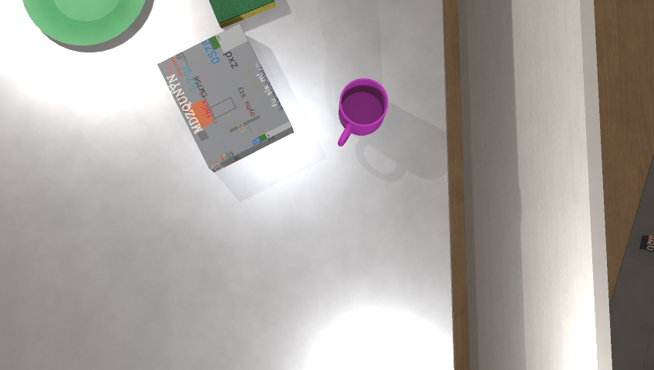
What's the straight distance from the point at x=65, y=194 over to the mug at x=362, y=108?
(A) 0.5 m (B) 0.3 m
-> A
Compute the depth of the box at x=225, y=98 in camera coordinates.
(A) 0.5 m (B) 1.3 m (C) 0.8 m
-> B
Give the depth of the mug at x=362, y=108 relative to the camera.
(A) 2.8 m (B) 1.4 m
-> B
How far away does the point at x=533, y=173 sit from the point where this was shot?
(A) 3.1 m (B) 2.1 m (C) 1.4 m
-> C
How far from the camera would you say the point at x=278, y=132 is?
(A) 1.3 m (B) 2.1 m
-> A
distance from camera to the point at x=259, y=96?
(A) 1.3 m (B) 0.8 m
-> A
